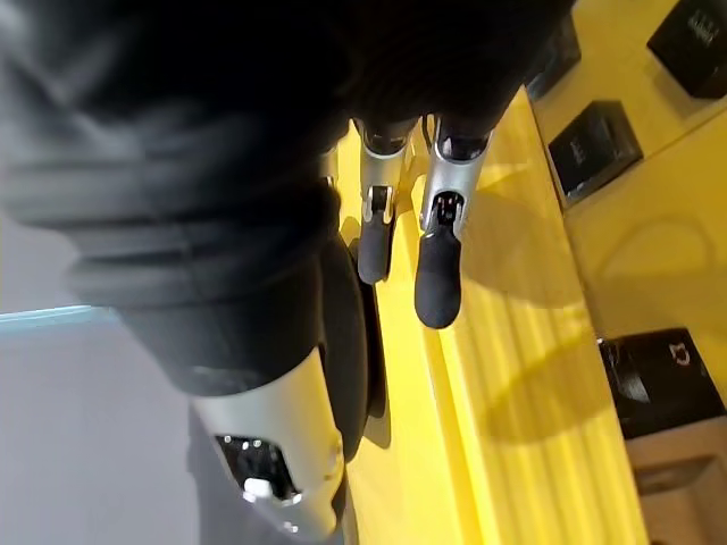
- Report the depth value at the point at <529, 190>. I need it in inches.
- The depth is 6.1 in.
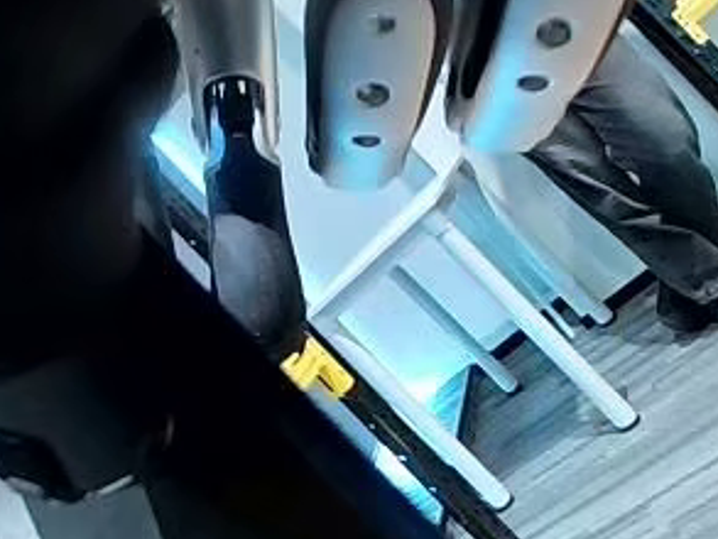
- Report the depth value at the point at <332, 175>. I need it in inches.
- The depth is 4.8 in.
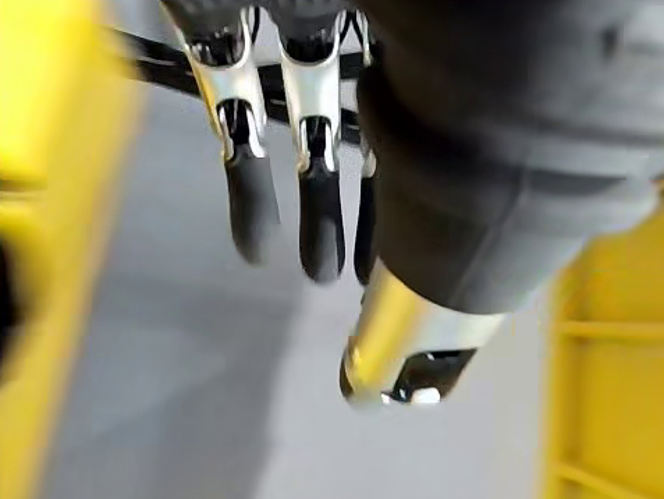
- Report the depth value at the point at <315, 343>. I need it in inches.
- The depth is 31.9 in.
